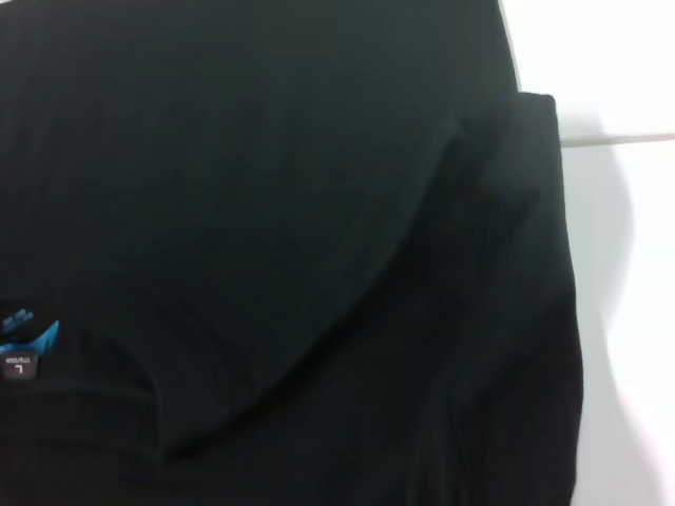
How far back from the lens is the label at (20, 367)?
28.0 cm
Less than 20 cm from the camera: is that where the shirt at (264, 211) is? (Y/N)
N
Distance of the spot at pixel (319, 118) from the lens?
32.6 cm
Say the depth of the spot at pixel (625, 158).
27.1 cm
